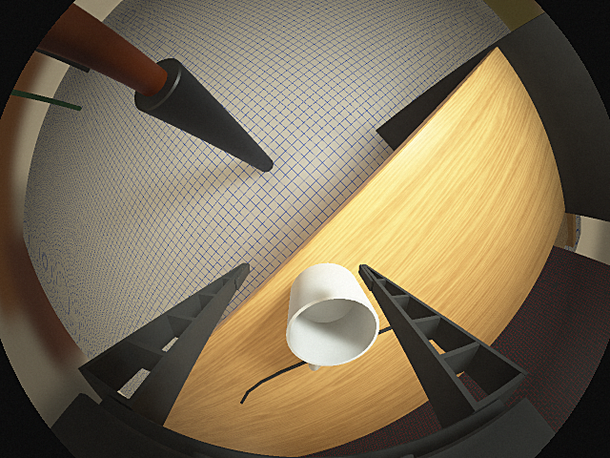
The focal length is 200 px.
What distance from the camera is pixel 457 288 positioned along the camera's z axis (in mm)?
255

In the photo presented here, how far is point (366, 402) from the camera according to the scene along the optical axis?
0.30 meters

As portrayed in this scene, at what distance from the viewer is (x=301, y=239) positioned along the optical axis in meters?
1.19

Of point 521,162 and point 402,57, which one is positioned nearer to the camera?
point 521,162

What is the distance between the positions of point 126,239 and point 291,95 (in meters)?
1.62

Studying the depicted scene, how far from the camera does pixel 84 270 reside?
122.0 centimetres

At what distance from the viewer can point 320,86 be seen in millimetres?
1026

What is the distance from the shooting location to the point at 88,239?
3.814ft

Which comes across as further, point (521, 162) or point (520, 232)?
point (520, 232)

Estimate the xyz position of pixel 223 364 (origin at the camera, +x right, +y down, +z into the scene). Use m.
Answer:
(-0.139, 0.231, 0.271)

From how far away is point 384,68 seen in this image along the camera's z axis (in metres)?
0.99

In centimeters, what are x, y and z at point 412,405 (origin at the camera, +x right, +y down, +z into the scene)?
(27.2, 44.8, 31.7)

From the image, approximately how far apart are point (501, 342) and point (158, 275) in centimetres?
198.7

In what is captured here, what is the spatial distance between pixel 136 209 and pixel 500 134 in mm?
1854

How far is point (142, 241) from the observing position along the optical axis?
117.7 centimetres

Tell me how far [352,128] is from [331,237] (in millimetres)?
1071
